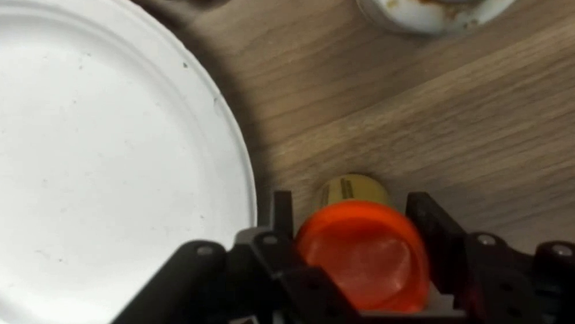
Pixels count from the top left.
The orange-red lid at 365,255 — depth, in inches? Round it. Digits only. 6
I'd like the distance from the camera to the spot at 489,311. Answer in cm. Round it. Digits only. 9
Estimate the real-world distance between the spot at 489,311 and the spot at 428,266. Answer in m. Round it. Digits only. 0.05
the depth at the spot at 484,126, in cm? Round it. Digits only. 19
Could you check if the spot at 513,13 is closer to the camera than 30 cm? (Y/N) Y
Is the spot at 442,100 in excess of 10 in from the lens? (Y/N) N
